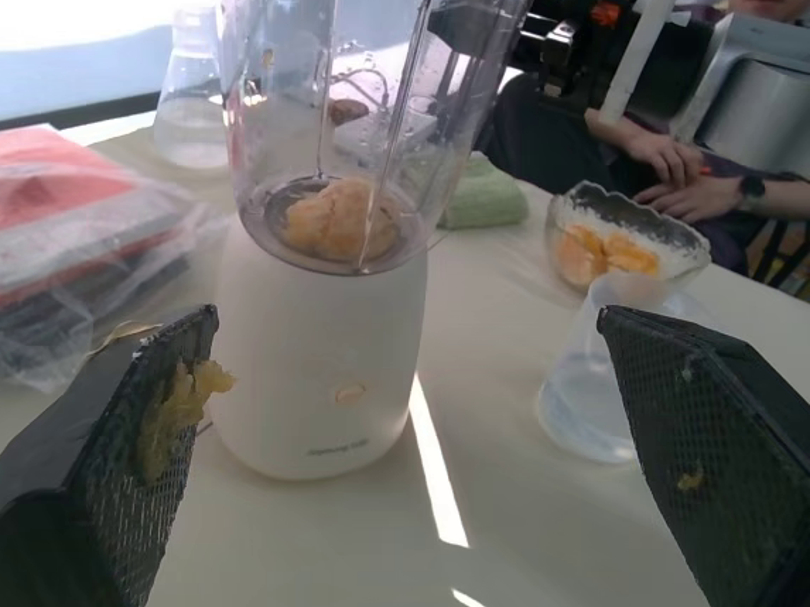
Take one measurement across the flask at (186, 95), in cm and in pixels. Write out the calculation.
Real size ≈ 16.4 cm
Edge pixels: (179, 8), (192, 169)
Size in pixels = √((192 - 179)² + (169 - 8)²) = 162 px
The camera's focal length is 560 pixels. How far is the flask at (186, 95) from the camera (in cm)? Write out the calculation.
Depth = focal length · real size / size in pixels = 560 · 16.4 / 162 = 56.7 cm
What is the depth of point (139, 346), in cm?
7.6
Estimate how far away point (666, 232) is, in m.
0.590
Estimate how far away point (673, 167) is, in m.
0.972
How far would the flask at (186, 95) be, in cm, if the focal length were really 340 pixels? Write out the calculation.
Depth = focal length · real size / size in pixels = 340 · 16.4 / 162 = 34.4 cm
